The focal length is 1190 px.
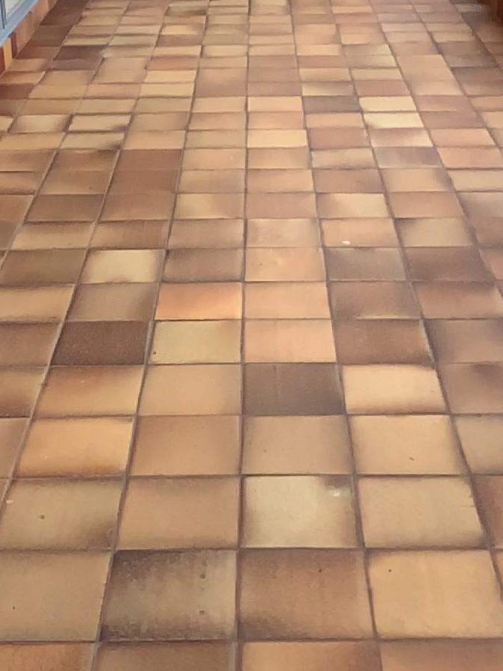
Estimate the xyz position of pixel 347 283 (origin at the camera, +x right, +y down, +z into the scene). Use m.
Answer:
(0.28, -0.15, 3.49)

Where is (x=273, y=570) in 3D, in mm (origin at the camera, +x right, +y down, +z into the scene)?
(44, 449, 2335)

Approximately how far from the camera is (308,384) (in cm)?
297

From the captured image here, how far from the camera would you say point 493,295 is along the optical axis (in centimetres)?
343

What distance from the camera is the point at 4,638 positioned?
2.17 m

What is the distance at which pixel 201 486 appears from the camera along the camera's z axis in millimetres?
2590

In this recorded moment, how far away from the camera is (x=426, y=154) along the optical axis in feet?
14.8

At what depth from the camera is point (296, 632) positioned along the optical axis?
218 cm

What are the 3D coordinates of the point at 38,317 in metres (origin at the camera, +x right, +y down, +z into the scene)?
(-0.59, -0.05, 3.31)

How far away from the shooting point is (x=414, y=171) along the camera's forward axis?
4.35m

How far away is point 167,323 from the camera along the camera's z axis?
3.27 meters

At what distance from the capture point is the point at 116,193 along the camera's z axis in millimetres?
4169
